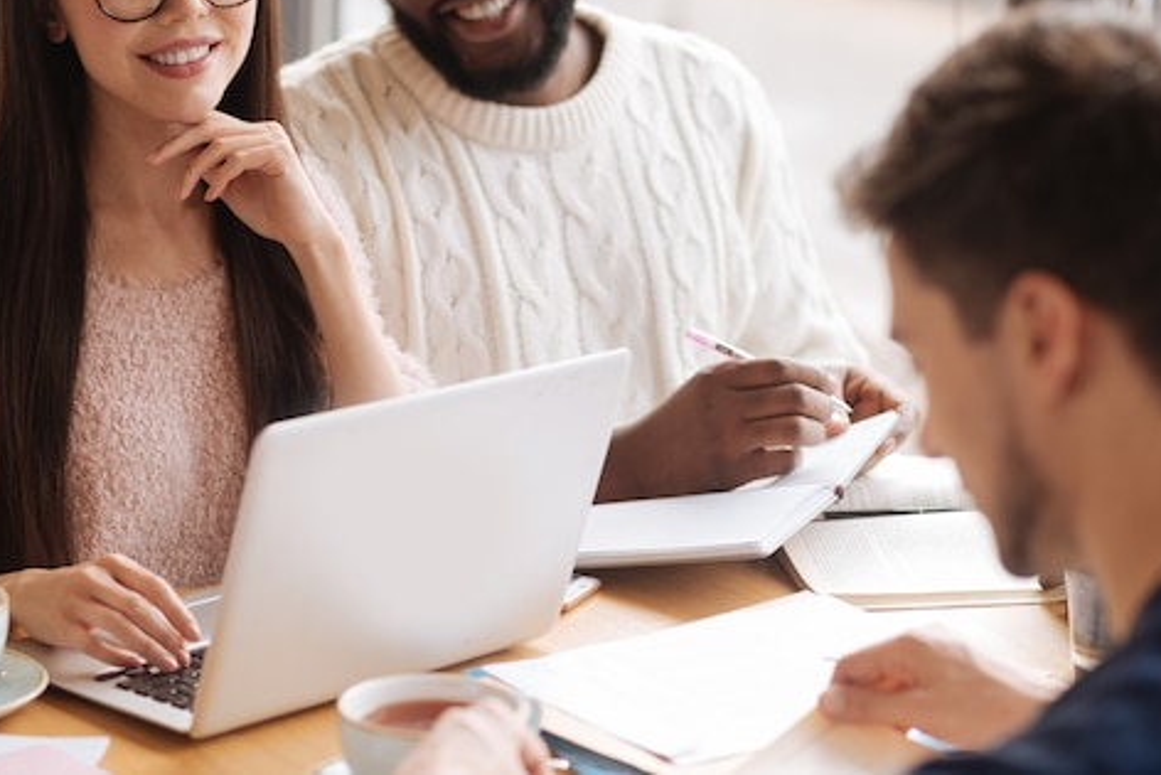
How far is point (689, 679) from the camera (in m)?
2.143
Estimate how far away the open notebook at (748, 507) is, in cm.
235.3
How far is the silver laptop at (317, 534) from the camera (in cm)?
208.1
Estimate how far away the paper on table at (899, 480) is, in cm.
244.4
